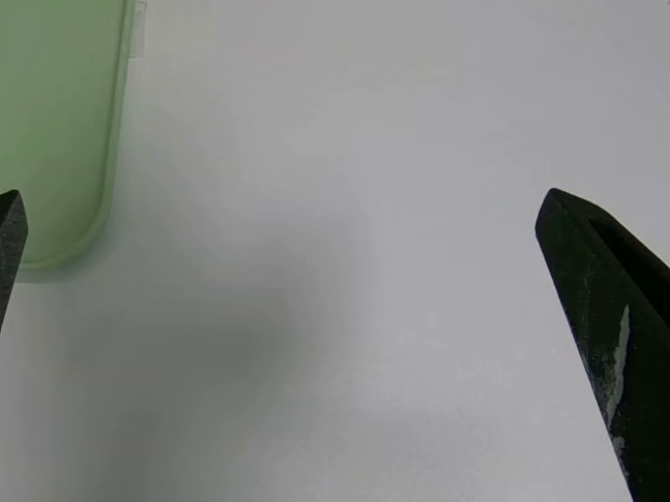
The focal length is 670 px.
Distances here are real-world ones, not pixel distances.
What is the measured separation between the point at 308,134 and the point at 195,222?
0.214 ft

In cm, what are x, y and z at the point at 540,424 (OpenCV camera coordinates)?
(8.0, 6.9, 28.5)

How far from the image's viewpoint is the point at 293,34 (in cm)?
32.0

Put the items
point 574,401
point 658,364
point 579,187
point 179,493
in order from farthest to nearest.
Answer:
point 579,187 > point 574,401 > point 179,493 > point 658,364

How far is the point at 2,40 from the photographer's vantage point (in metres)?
0.31

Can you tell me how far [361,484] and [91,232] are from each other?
6.13 inches

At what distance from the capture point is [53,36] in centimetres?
30.8

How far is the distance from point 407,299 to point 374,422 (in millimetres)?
53

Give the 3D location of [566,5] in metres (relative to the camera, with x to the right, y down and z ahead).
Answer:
(0.106, -0.115, 0.333)

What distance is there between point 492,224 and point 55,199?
0.635 feet

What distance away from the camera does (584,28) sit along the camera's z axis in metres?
0.33

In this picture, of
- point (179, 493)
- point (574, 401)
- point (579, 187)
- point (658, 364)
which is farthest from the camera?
point (579, 187)

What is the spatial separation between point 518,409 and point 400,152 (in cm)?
11.9

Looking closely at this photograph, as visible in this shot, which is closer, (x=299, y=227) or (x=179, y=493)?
(x=179, y=493)

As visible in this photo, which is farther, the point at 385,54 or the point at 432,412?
the point at 385,54

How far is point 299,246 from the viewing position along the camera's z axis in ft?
0.97

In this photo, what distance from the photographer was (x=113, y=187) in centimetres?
29.4

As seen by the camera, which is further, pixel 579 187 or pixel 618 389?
pixel 579 187

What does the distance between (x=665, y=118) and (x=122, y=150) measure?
0.24 metres

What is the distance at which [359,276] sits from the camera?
0.963 feet

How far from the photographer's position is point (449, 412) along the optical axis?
283 mm

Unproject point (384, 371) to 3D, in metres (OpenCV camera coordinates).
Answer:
(0.019, 0.049, 0.284)

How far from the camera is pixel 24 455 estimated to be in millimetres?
263
